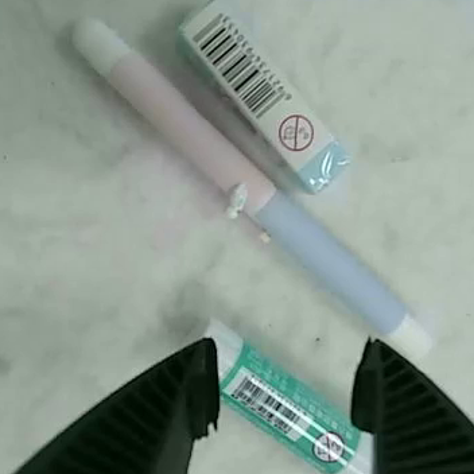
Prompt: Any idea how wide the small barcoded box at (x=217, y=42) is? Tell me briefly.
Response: Measured across, the small barcoded box at (x=217, y=42) comes to 0.6 in.

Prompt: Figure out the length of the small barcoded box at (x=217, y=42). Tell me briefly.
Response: Measured along its longest side, the small barcoded box at (x=217, y=42) is about 2.3 in.

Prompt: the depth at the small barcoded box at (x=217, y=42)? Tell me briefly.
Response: The distance from the camera to the small barcoded box at (x=217, y=42) is 6.5 in.

